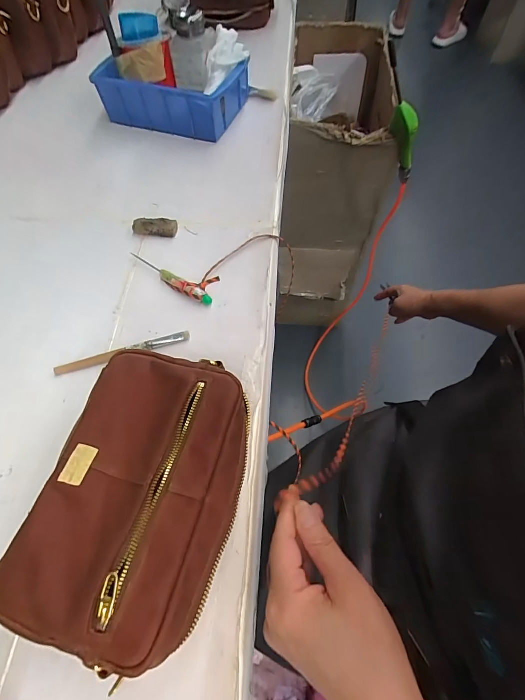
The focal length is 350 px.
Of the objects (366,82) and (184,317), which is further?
(366,82)

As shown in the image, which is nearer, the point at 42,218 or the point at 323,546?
the point at 323,546

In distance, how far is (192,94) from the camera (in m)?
0.46

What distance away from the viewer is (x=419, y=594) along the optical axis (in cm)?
36.3

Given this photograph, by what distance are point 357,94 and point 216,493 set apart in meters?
1.07

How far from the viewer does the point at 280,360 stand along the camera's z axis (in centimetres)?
119.6

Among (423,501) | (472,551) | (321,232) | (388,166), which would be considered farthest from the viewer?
(321,232)

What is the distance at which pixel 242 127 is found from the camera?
52.9 centimetres

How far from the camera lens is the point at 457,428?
0.909 ft

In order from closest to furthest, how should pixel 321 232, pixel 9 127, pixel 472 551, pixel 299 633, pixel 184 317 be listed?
pixel 299 633, pixel 472 551, pixel 184 317, pixel 9 127, pixel 321 232

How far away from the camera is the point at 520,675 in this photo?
0.613 feet

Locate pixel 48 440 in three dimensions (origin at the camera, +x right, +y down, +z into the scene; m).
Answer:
(-0.190, 0.081, 0.311)

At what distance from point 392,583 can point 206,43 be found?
0.72 m

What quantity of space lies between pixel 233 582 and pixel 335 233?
789 millimetres

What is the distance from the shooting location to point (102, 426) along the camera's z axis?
25.9cm

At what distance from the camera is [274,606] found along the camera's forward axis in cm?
21.5

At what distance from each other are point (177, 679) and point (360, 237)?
0.87 meters

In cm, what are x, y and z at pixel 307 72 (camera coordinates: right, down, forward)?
(11.0, -68.5, 86.5)

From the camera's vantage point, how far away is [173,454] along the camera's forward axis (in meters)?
0.24

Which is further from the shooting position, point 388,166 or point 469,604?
point 388,166

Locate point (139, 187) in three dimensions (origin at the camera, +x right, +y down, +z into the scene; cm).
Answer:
(-18.9, -24.9, 53.9)

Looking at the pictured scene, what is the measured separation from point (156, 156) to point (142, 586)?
1.757 ft

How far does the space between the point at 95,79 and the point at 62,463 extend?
0.54m
